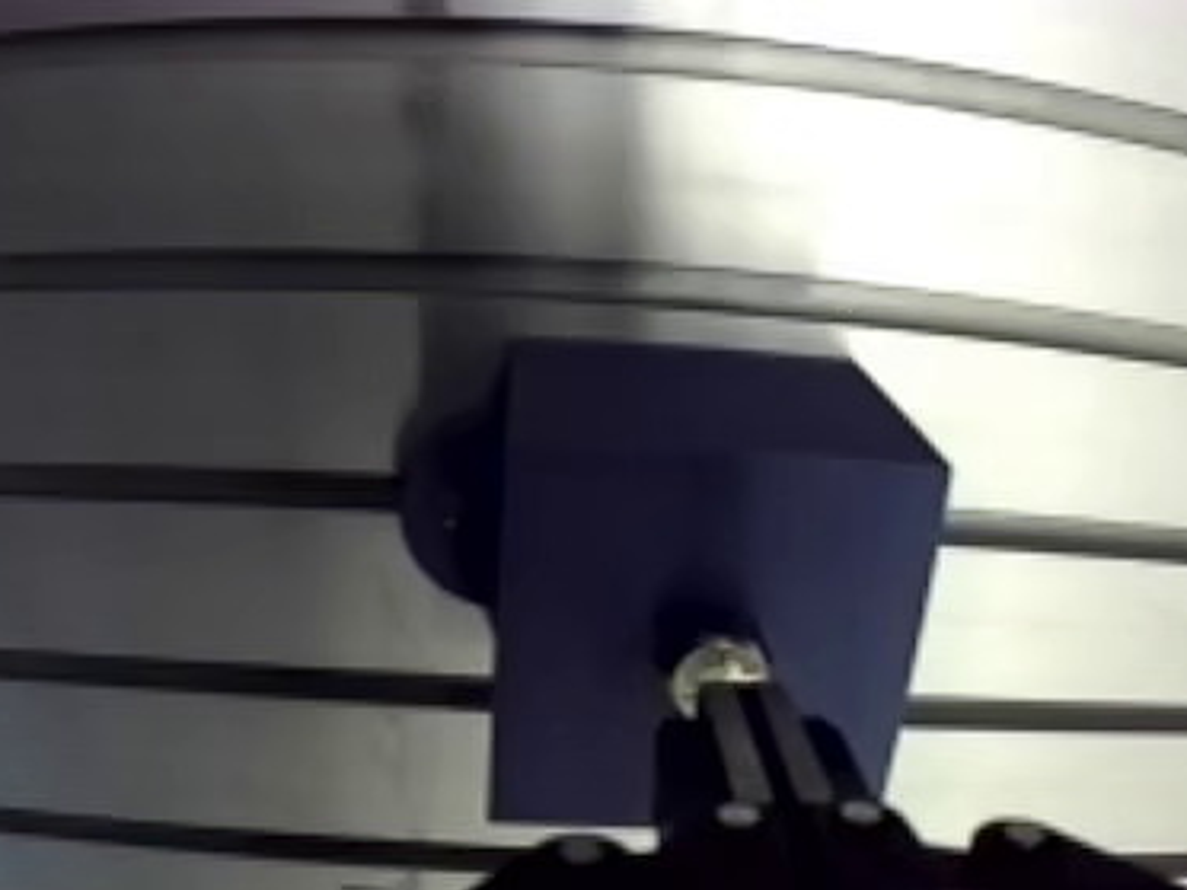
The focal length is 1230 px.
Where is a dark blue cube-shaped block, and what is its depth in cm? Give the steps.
Pixel: (722, 476)
Opposite edges: (499, 580), (927, 593)
Apparent span = √((927 - 499)² + (593 - 580)²) = 428 px
True span ≈ 7.3 cm
Depth = focal length × true span / apparent span = 1230 × 7.3 / 428 = 21.0 cm
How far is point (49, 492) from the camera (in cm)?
27.6
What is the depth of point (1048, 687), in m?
0.291
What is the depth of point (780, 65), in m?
0.234
